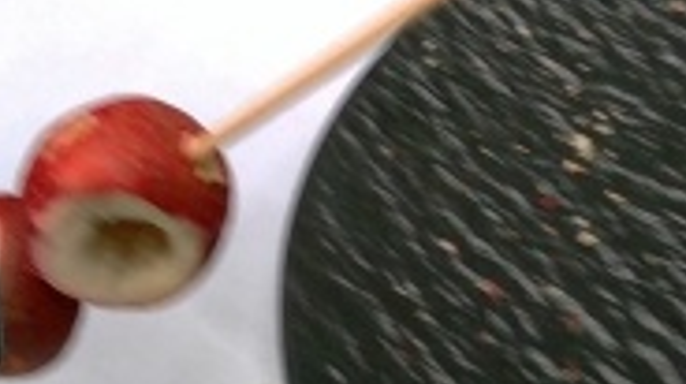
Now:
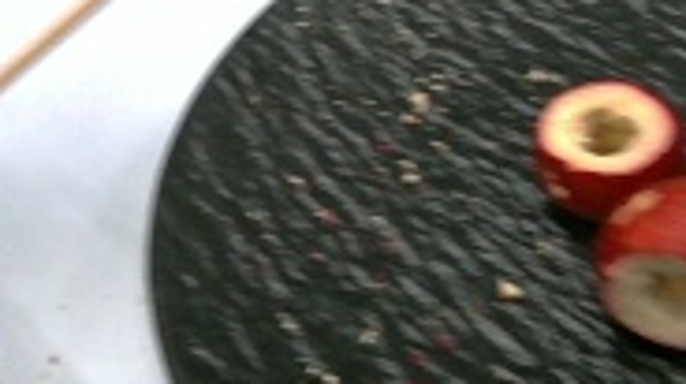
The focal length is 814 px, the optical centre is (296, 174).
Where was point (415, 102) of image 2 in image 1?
[578, 147]
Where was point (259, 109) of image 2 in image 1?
[391, 163]
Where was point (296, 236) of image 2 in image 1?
[457, 315]
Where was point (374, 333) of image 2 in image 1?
out of view
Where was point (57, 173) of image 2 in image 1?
hidden
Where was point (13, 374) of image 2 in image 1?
out of view
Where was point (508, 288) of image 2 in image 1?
out of view
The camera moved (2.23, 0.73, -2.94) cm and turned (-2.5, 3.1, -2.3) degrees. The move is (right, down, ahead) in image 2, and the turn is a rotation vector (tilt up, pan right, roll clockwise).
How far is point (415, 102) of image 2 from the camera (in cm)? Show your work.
In image 1: (578, 147)
Lens distortion: small
Without the rotation = (578, 147) rotated by (2.5, -3.1, 2.3) degrees = (532, 122)
Shift in x = 532 − 415 = 117 px
Pixels from centre = 532 − 296 = 236 px
Depth = (focal length × move right − pixels from centre × move ahead) ÷ shift = (814 × 2.23 − 236 × (-2.94)) ÷ 117 = (1815.22 − (-693.84)) ÷ 117 = 2509.06 ÷ 117 = 21.4 cm
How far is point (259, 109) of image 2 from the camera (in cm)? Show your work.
In image 1: (391, 163)
Lens distortion: small
Without the rotation = (391, 163) rotated by (2.5, -3.1, 2.3) degrees = (348, 131)
Shift in x = 348 − 259 = 89 px
Pixels from centre = 348 − 296 = 52 px
Depth = (focal length × move right − pixels from centre × move ahead) ÷ shift = (814 × 2.23 − 52 × (-2.94)) ÷ 89 = (1815.22 − (-152.88)) ÷ 89 = 1968.1 ÷ 89 = 22.1 cm
